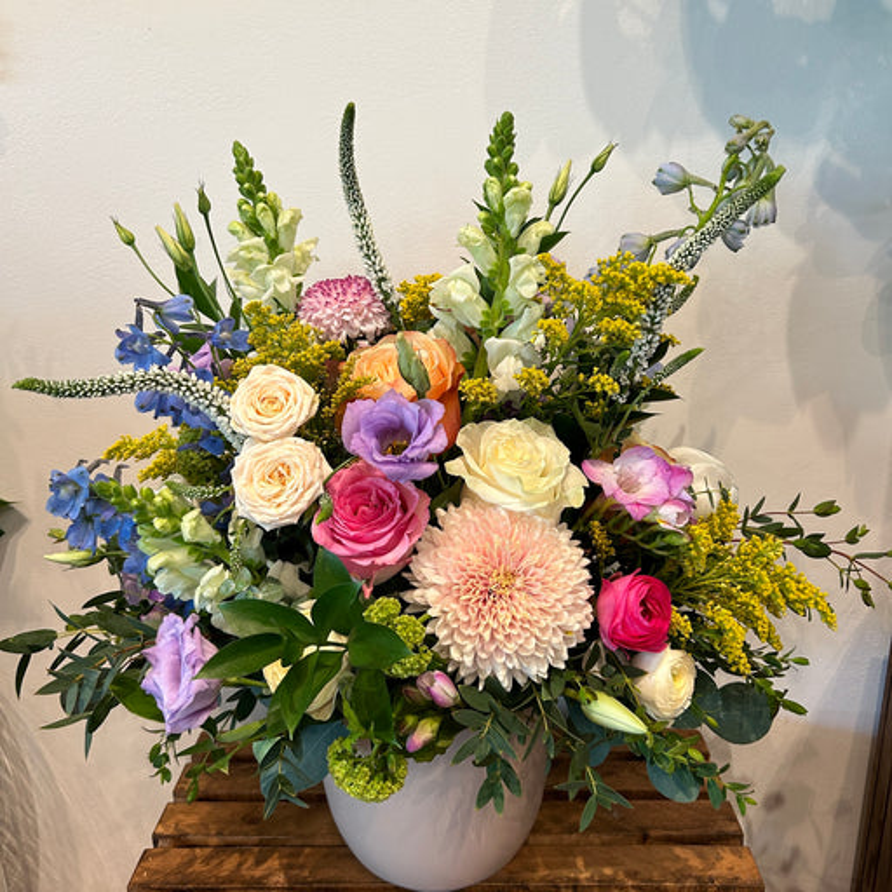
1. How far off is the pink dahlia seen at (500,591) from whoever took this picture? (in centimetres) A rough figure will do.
67 centimetres.
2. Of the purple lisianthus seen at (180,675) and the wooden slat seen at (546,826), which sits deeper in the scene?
The wooden slat.
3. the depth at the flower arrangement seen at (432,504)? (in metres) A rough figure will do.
0.74 metres.
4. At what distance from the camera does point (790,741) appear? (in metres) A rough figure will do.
1.10 metres.
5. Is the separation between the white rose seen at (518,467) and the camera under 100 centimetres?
Yes.
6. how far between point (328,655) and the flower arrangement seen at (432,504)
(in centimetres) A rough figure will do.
13 centimetres.
